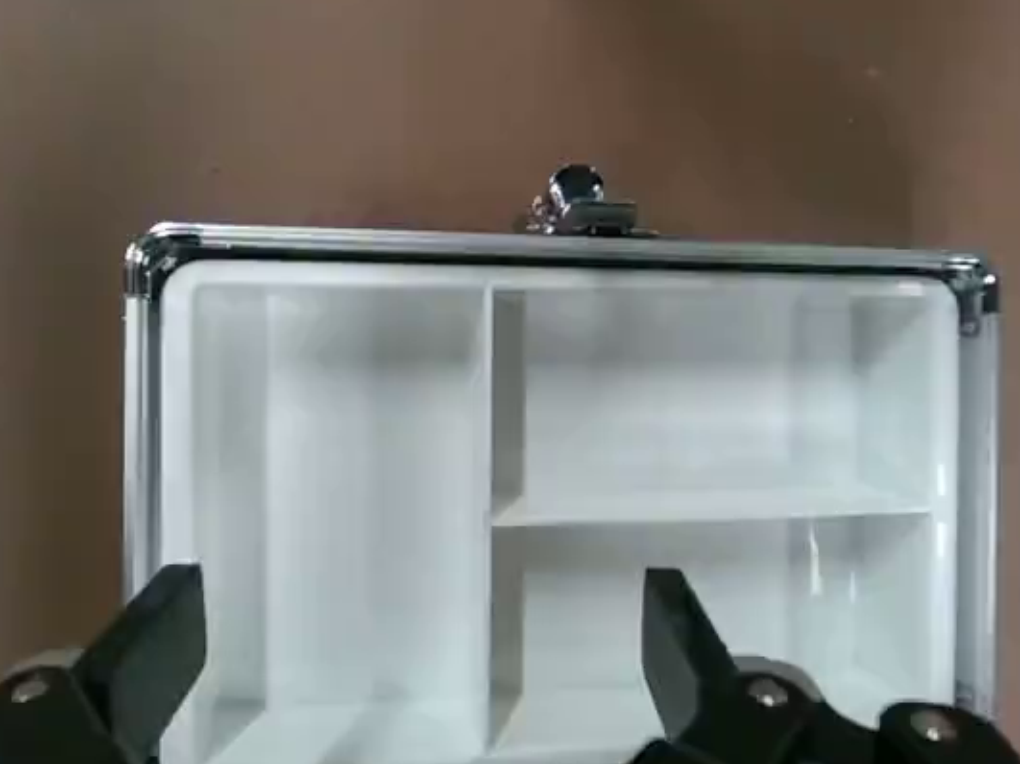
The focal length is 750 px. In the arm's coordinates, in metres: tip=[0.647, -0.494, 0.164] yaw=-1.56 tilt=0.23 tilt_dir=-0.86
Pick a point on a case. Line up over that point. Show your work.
Case: at (423, 450)
Going straight down, the gripper lands at: (401, 501)
Offset right in the picture ≈ 0.007 m
Offset up in the picture ≈ 0.016 m
Picture right, in the arm's axes = (cos(yaw), sin(yaw)) = (cos(-1.56), sin(-1.56)) = (0.011, -1.000)
Picture up, in the arm's axes = (-sin(yaw), cos(yaw)) = (1.000, 0.011)
Move = offset right × picture right + offset up × picture up = 0.007 × (0.011, -1.000) + 0.016 × (1.000, 0.011) = (0.016, -0.007) m
Target = tip + move = (0.647, -0.494) + (0.016, -0.007) = (0.663, -0.501) m
Length of the move = √(0.016² + (-0.007)²) = 0.017 m
Lined up to begin with (within 0.02 m)? 0.017 < 0.02, so yes
